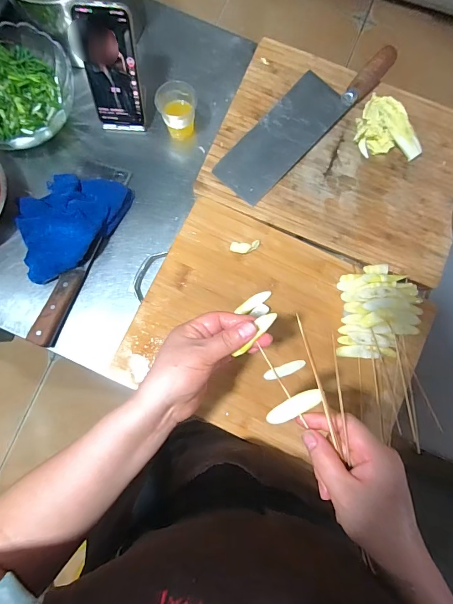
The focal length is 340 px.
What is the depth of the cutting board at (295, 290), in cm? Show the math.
Endpoints: (149, 288), (402, 400)
Physical size ≈ 38.9 cm
Apparent size = √((402 - 149)² + (400 - 288)²) = 277 px
Distance = focal length × physical size / apparent size = 340 × 38.9 / 277 = 47.7 cm
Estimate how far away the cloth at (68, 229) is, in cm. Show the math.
Endpoints: (25, 264), (132, 192)
Physical size ≈ 18.6 cm
Apparent size = √((132 - 25)² + (264 - 192)²) = 129 px
Distance = focal length × physical size / apparent size = 340 × 18.6 / 129 = 49.0 cm
